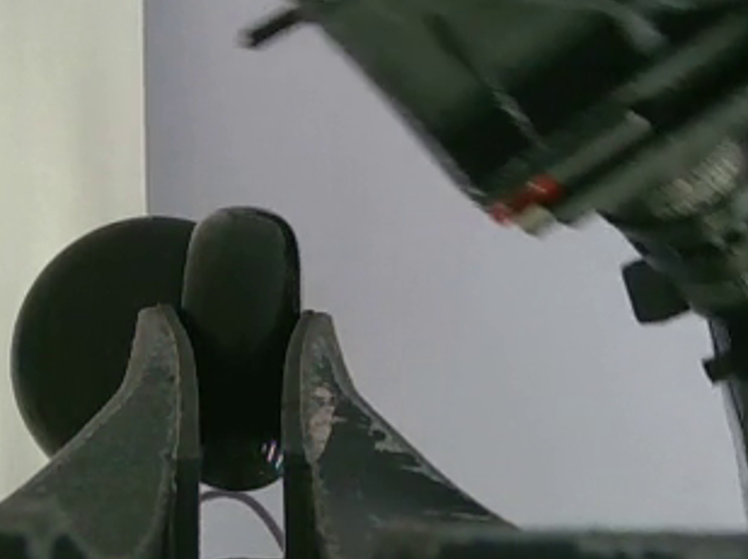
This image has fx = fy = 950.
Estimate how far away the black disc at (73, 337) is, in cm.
16.4
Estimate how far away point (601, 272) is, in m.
0.787
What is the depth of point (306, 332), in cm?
12.5
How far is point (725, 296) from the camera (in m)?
0.313
